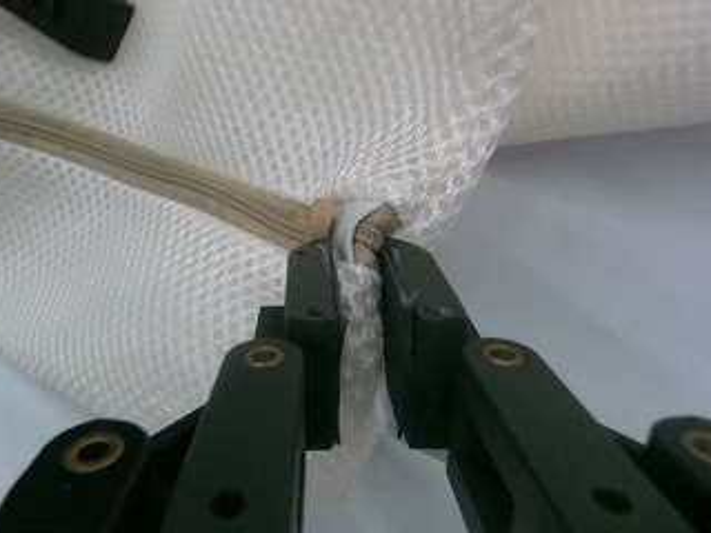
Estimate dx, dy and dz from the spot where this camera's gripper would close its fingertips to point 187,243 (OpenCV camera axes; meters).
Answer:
(-0.049, -0.013, 0.019)

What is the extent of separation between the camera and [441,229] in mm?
118

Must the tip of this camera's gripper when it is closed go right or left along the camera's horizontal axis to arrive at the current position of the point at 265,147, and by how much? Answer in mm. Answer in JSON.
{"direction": "left", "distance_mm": 29}

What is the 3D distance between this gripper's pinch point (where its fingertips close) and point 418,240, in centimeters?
1.8

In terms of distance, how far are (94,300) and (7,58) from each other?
0.095m

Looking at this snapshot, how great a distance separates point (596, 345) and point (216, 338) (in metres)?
0.113

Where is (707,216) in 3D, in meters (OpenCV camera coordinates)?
(0.117, -0.017, 0.166)

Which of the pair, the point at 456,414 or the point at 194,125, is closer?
the point at 456,414

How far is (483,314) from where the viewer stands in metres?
0.160

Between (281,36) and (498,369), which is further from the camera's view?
(281,36)

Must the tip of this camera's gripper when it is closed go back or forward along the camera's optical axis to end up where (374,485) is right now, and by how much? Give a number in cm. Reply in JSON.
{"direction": "forward", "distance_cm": 2.8}

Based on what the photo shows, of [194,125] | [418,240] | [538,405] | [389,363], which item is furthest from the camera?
[194,125]

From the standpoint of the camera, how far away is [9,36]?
163 millimetres

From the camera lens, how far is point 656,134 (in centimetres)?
18.6

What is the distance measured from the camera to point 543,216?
0.576 ft

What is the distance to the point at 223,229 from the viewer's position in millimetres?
129

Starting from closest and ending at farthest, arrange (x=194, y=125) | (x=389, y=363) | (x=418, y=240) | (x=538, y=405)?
(x=538, y=405)
(x=389, y=363)
(x=418, y=240)
(x=194, y=125)

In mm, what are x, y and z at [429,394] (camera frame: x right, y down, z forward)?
(12, 20, 77)

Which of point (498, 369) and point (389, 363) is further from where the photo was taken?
point (389, 363)

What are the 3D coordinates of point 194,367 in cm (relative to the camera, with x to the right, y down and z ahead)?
(-4.1, 2.6, 12.0)

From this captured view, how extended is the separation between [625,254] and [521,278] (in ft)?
0.115

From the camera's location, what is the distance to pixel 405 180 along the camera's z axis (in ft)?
0.362

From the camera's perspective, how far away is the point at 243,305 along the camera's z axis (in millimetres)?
115

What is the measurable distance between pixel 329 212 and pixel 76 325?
0.098m

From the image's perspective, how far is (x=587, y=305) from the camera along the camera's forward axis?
158 mm

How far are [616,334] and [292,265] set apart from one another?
112mm

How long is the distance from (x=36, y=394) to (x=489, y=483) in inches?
6.69
